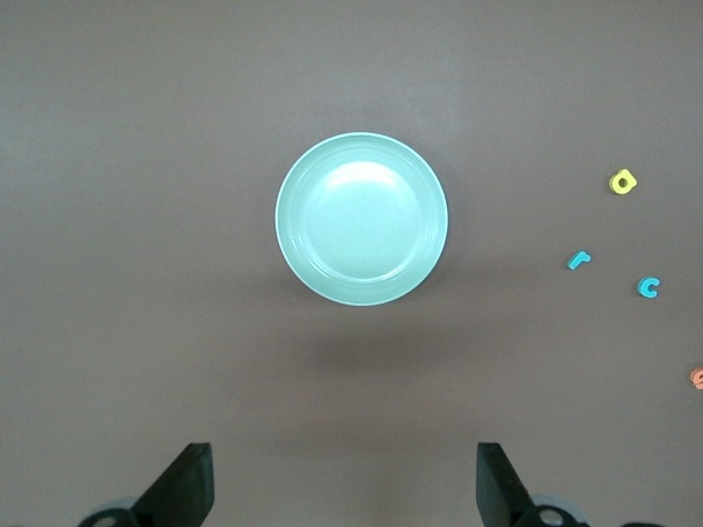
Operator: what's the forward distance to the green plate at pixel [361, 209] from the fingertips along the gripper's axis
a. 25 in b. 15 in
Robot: b
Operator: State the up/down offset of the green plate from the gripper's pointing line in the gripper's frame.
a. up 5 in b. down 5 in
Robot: a
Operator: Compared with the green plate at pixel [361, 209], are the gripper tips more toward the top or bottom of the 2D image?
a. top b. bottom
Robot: b
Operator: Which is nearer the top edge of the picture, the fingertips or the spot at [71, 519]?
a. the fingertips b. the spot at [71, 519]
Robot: a
